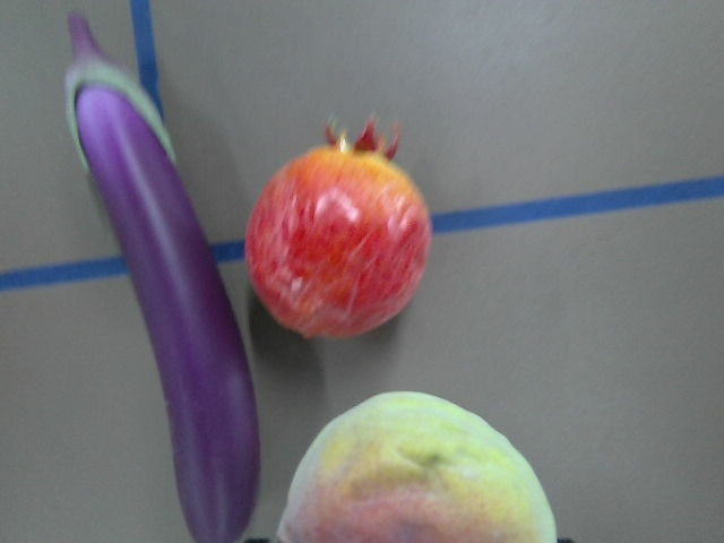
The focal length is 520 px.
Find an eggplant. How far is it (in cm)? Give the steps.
Location: (121, 138)
Opposite edges: (132, 283), (213, 259)
Size in the image = sqrt((213 - 132)^2 + (283 - 259)^2) = 84 px
Real size: about 3.9 cm
Depth = focal length * real size / size in the image = 520 * 3.9 / 84 = 24.1 cm
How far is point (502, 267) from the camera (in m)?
0.25
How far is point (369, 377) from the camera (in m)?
0.25
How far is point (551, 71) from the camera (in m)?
0.24
